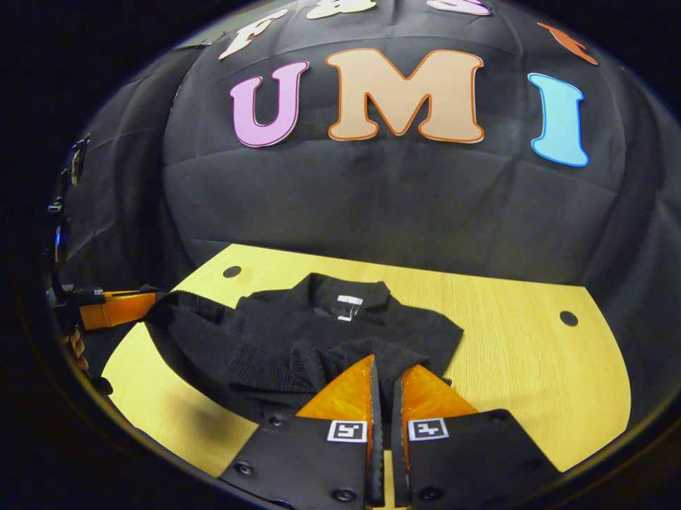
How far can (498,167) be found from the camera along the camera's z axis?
40.3 centimetres

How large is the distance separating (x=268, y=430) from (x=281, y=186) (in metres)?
0.645

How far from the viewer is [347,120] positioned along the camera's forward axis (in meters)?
0.465

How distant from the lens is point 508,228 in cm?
45.7

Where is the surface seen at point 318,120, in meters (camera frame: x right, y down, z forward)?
(-0.070, -0.377, 0.491)

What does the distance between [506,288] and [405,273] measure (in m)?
0.250

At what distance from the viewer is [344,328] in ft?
1.177

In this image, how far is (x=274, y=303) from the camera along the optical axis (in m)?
0.434

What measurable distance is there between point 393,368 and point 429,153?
1.642 feet

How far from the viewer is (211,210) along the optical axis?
0.739 metres

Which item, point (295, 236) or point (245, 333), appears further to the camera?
point (295, 236)

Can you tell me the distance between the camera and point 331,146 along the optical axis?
1.697 ft

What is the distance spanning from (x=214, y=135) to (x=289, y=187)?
38.3cm

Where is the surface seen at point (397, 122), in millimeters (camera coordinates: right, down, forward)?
(109, -339, 433)

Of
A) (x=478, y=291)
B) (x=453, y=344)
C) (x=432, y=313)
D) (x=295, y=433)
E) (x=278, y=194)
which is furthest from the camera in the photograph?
(x=278, y=194)

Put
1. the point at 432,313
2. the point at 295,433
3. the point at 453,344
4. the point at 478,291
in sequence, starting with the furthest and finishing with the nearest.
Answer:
the point at 478,291
the point at 432,313
the point at 453,344
the point at 295,433

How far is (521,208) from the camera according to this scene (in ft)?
1.381

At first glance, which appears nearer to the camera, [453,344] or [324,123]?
[453,344]

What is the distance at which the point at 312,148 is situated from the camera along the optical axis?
53.6cm

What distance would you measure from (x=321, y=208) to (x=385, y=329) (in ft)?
1.297

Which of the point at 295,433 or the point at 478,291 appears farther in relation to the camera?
the point at 478,291

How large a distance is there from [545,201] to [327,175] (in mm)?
545

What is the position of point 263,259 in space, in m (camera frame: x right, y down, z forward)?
(-0.213, 0.011, 0.626)
